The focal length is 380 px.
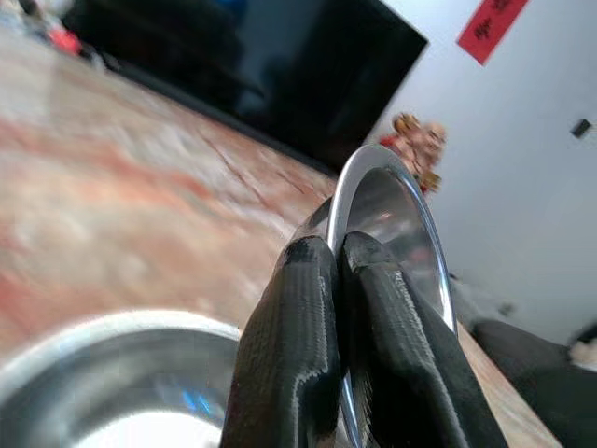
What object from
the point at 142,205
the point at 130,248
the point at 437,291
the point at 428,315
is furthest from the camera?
the point at 142,205

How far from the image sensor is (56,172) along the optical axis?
1.081 ft

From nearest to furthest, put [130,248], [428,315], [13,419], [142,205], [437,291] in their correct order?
[428,315] → [13,419] → [437,291] → [130,248] → [142,205]

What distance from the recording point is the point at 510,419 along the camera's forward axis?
0.410 m

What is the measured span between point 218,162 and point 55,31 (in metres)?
0.929

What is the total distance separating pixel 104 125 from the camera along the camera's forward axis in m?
0.470

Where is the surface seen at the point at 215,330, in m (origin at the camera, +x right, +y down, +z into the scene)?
(-0.047, 0.059, 0.207)

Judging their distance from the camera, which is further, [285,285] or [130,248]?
[130,248]

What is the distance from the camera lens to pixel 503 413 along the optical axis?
413 mm

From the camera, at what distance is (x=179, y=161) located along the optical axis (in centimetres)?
49.6

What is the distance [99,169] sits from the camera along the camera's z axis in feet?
1.220

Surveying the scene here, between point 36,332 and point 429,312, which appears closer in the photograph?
point 429,312

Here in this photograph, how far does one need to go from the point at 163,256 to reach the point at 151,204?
8.0cm

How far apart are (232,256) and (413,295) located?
0.310 meters

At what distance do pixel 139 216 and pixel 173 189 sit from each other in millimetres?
86

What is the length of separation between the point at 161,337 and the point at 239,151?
0.529m

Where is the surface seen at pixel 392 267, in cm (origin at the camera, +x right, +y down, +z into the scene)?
(1.8, 0.9, 7.4)

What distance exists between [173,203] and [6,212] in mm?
151

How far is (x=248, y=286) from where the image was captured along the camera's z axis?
33.5 centimetres

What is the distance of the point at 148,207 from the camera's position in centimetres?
36.0

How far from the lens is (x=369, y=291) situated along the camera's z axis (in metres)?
0.069

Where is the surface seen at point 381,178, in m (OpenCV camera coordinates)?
(0.034, -0.019, 0.160)
